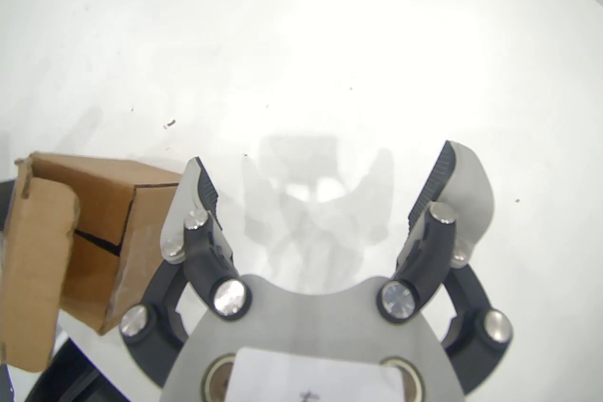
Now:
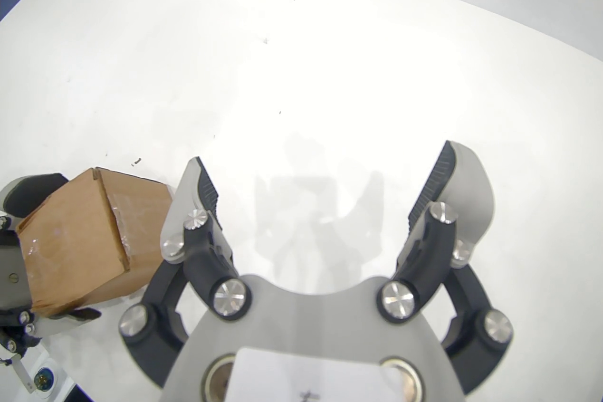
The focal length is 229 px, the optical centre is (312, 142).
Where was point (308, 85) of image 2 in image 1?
[389, 58]
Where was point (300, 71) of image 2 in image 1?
[381, 38]
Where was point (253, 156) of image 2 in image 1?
[314, 138]
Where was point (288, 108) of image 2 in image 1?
[362, 84]
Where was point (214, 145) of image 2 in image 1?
[266, 118]
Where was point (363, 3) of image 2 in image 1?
out of view
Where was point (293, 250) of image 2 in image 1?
[353, 256]
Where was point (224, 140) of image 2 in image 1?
[278, 114]
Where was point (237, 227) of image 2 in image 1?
[289, 221]
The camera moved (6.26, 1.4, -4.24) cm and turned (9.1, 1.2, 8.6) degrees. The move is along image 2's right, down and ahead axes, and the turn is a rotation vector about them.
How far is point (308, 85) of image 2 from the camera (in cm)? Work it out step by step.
Match in image 1: (389, 58)
Lens distortion: small
Corrected for the turn = (389, 58) rotated by (-9.1, -1.2, -8.6) degrees = (370, 88)
Parallax in x = 370 - 308 = 62 px
Pixels from centre = 370 - 312 = 58 px
Depth = (focal length * move right - pixels from centre * move ahead) / parallax = (229 * 6.26 - 58 * (-4.24)) / 62 = (1433.54 - (-245.92)) / 62 = 1679.46 / 62 = 27.1 cm
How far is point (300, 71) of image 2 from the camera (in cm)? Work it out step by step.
Match in image 1: (381, 38)
Lens distortion: small
Corrected for the turn = (381, 38) rotated by (-9.1, -1.2, -8.6) degrees = (359, 72)
Parallax in x = 359 - 300 = 59 px
Pixels from centre = 359 - 312 = 47 px
Depth = (focal length * move right - pixels from centre * move ahead) / parallax = (229 * 6.26 - 47 * (-4.24)) / 59 = (1433.54 - (-199.28)) / 59 = 1632.82 / 59 = 27.7 cm
